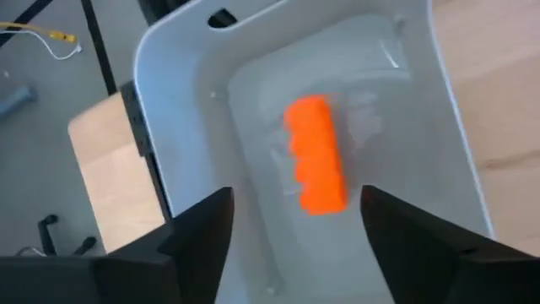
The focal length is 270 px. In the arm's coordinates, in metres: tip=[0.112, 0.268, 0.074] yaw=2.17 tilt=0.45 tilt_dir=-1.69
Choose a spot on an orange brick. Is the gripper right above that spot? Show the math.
Orange brick: pixel (316, 165)
Going straight down, the gripper lands at: (321, 182)
Error right in the image ≈ -0.003 m
Error up in the image ≈ 0.010 m
Image right, in the arm's axes = (cos(yaw), sin(yaw)) = (cos(2.17), sin(2.17)) = (-0.564, 0.826)
Image up, in the arm's axes = (-sin(yaw), cos(yaw)) = (-0.826, -0.564)
Move = error right * image right + error up * image up = -0.003 * (-0.564, 0.826) + 0.010 * (-0.826, -0.564) = (-0.007, -0.008) m
New position = tip + move = (0.112, 0.268) + (-0.007, -0.008) = (0.105, 0.260) m
Distance to move = sqrt((-0.007)^2 + (-0.008)^2) = 0.011 m
Lined up (within 0.02 m)? 0.011 < 0.02, so yes
